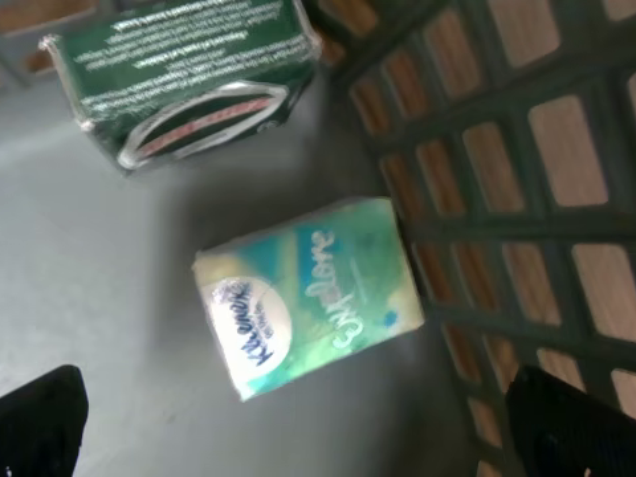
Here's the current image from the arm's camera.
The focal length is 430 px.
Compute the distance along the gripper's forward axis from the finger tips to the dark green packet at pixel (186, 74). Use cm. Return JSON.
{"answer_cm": 4.1}
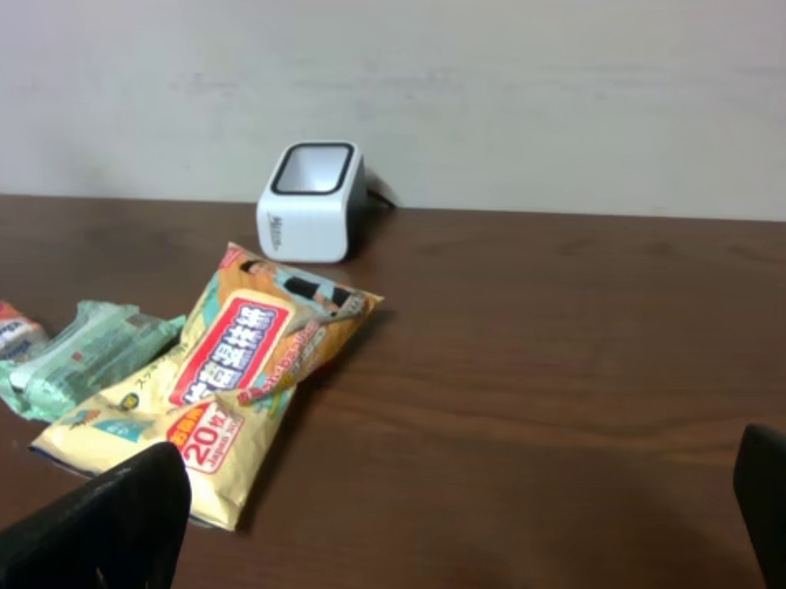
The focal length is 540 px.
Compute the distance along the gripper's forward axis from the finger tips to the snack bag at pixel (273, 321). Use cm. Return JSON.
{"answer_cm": 23.0}
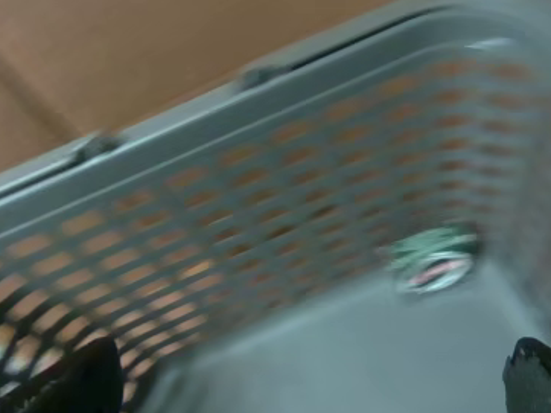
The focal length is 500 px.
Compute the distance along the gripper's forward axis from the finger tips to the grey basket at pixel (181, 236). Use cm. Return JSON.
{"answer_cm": 22.6}
